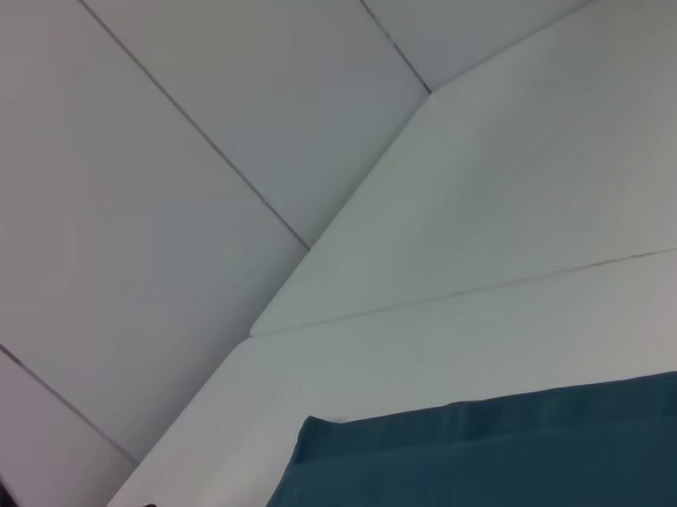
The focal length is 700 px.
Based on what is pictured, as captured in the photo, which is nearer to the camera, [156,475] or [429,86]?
[156,475]

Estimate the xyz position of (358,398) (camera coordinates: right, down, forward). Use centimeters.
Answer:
(1.7, 12.4, 59.7)

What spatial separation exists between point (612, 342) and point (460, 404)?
4.39 inches

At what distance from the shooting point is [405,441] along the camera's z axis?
19.54 inches

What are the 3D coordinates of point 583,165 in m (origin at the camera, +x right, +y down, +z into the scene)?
(0.221, -0.080, 0.637)

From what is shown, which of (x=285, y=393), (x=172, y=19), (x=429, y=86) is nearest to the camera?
(x=285, y=393)

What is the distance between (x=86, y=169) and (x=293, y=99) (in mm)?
347

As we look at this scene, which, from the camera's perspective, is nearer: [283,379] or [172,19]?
[283,379]

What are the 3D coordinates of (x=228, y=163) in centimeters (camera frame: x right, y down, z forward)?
(-16.4, -13.4, 104.7)

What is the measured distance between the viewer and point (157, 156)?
99.3cm

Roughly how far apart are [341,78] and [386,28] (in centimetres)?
13.9

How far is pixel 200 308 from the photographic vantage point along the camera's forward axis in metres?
0.985

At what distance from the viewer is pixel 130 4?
1.013 meters

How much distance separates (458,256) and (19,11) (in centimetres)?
67.0

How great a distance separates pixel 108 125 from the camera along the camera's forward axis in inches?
38.09

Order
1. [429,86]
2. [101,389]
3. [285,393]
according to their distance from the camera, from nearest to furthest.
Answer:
[285,393], [101,389], [429,86]

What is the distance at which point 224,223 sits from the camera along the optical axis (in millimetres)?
1026

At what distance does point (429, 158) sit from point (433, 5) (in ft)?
1.052

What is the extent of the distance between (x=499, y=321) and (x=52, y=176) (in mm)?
641

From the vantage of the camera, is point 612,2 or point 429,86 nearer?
point 612,2

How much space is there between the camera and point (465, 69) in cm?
119.5

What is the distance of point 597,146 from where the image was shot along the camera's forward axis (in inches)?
25.46

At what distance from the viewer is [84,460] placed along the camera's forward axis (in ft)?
2.878
